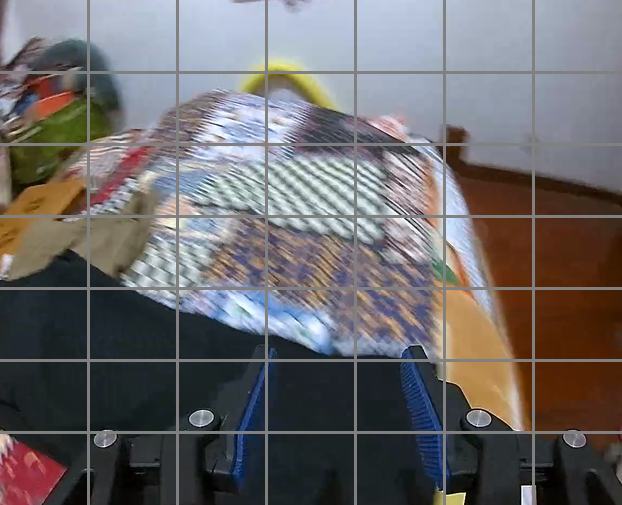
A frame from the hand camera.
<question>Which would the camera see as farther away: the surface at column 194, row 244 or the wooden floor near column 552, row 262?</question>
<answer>the wooden floor near column 552, row 262</answer>
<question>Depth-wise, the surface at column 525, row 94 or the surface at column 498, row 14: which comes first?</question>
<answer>the surface at column 498, row 14</answer>
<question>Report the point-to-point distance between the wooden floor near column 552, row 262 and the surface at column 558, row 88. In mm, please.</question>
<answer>roughly 893 millimetres</answer>
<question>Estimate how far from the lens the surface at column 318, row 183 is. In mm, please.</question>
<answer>roughly 525 millimetres</answer>
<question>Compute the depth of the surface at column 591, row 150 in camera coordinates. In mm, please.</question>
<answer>roughly 1326 millimetres</answer>
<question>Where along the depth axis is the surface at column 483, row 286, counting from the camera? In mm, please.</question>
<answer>roughly 474 millimetres</answer>
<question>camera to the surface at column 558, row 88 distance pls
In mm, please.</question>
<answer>roughly 1161 millimetres</answer>
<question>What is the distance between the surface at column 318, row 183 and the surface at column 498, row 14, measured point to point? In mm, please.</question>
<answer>roughly 1325 millimetres</answer>
